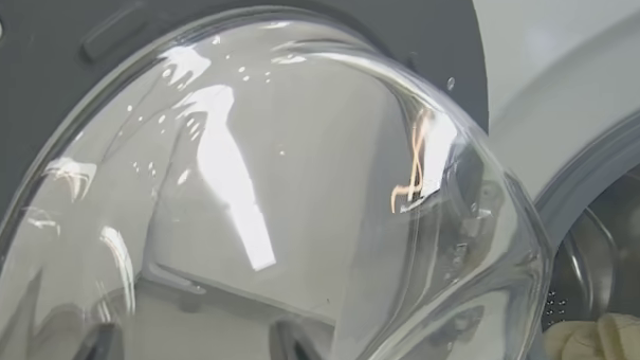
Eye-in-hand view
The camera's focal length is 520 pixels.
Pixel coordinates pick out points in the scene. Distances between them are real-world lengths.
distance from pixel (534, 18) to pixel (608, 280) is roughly 18 in
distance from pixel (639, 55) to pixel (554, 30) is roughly 2 in
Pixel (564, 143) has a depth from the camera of 15 in.
